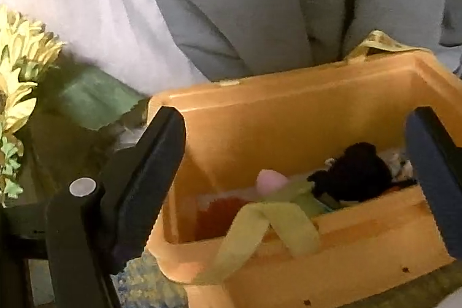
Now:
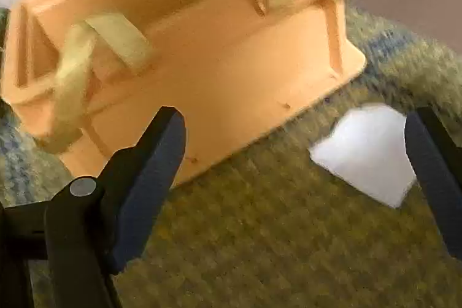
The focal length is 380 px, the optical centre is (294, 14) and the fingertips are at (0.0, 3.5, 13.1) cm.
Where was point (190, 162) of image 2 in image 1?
[303, 304]
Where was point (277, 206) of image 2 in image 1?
out of view
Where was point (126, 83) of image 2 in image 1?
[281, 259]
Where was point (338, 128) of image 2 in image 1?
[444, 300]
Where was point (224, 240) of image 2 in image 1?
out of view
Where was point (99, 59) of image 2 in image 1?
[266, 247]
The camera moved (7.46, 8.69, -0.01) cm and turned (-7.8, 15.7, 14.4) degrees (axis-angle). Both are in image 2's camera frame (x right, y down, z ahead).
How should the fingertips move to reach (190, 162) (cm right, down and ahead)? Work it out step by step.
In image 1: (303, 304)
Lens distortion: too large to triangulate
Depth ≈ 28.2 cm
Right of the camera ≈ -8.4 cm
Down from the camera ≈ 12.0 cm
From the fingertips = (right, down, depth) − fingertips = (-8.4, 12.0, 28.2) − (0.0, 3.5, 13.1) = (-8.4, 8.5, 15.1) cm
If I closed now, would that point be between the fingertips? no
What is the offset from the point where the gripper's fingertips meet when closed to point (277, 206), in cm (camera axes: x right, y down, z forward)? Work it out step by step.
In image 1: out of view, so can't triangulate
Depth ≈ 25.5 cm
Right of the camera ≈ -1.3 cm
Down from the camera ≈ 14.2 cm
From the fingertips = (right, down, depth) − fingertips = (-1.3, 14.2, 25.5) − (0.0, 3.5, 13.1) = (-1.3, 10.7, 12.4) cm
If I closed now, would that point be between the fingertips? no
